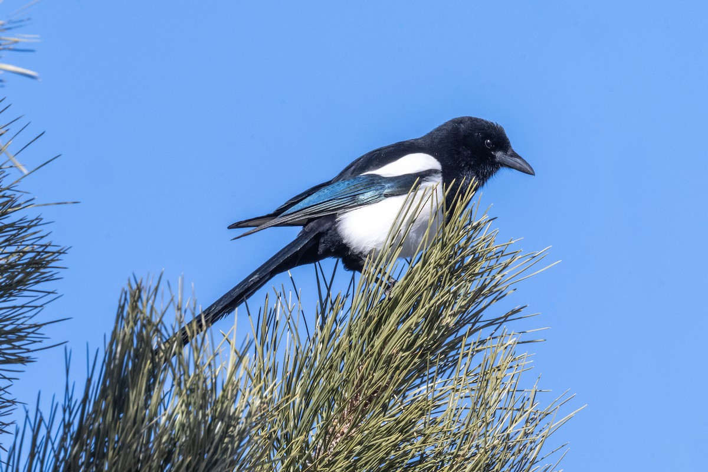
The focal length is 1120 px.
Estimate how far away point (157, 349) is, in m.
0.588
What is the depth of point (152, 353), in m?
0.587
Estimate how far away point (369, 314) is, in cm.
69.4
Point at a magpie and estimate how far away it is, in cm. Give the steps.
Location: (374, 205)
Endpoints: (179, 334), (505, 134)
Span in pixels = sqrt((505 - 179)**2 + (334 - 134)**2) = 382 px
Real span ~ 36.0 cm
Distance = focal length * real span / span in pixels = 1120 * 36.0 / 382 = 105.5 cm
